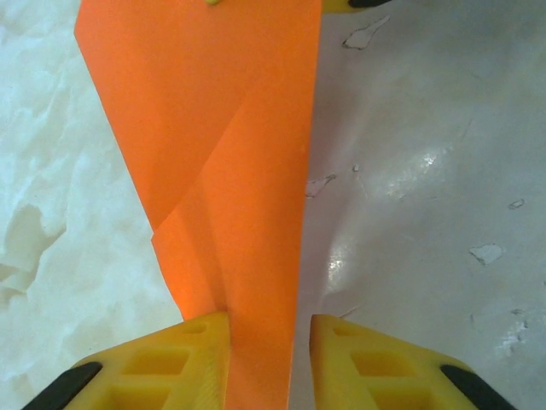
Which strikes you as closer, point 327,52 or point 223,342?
point 223,342

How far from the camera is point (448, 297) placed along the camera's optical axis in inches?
3.90

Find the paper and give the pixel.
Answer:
[230, 129]

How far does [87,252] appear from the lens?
136mm

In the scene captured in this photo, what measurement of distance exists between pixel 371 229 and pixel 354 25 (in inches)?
2.70

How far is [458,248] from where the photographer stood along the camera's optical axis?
99 millimetres

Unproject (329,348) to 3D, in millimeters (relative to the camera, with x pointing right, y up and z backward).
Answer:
(13, -30, -72)

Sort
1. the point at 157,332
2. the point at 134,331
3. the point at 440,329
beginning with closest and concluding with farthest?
the point at 157,332, the point at 440,329, the point at 134,331

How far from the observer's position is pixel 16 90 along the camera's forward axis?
15.3cm

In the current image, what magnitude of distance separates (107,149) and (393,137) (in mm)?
109

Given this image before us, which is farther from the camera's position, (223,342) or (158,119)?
(158,119)

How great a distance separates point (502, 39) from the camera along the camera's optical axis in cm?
9.9

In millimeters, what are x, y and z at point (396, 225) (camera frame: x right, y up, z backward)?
(40, -5, -104)

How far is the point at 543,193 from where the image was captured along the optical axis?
0.094 metres

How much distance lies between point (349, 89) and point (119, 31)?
8.9 centimetres

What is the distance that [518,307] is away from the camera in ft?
0.308

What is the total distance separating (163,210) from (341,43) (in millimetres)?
85

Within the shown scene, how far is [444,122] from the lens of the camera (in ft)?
0.336
